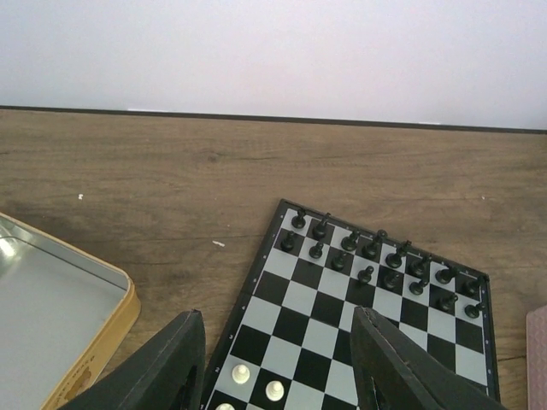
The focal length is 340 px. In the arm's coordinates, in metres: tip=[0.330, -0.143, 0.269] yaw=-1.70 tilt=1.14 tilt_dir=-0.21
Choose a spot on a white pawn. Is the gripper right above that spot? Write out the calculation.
White pawn: at (274, 389)
Spot straight below the gripper: below the picture
Error right in the picture: about 0.036 m
Error up in the picture: about 0.032 m
Picture right, in the arm's axes = (cos(yaw), sin(yaw)) = (cos(-1.70), sin(-1.70)) = (-0.129, -0.992)
Picture up, in the arm's axes = (-sin(yaw), cos(yaw)) = (0.992, -0.129)
Move = error right * picture right + error up * picture up = 0.036 * (-0.129, -0.992) + 0.032 * (0.992, -0.129) = (0.027, -0.040) m
Target = tip + move = (0.330, -0.143) + (0.027, -0.040) = (0.357, -0.183) m
Distance to move = sqrt(0.027^2 + (-0.040)^2) = 0.048 m
Lined up (within 0.02 m)? 0.048 >= 0.02, so no
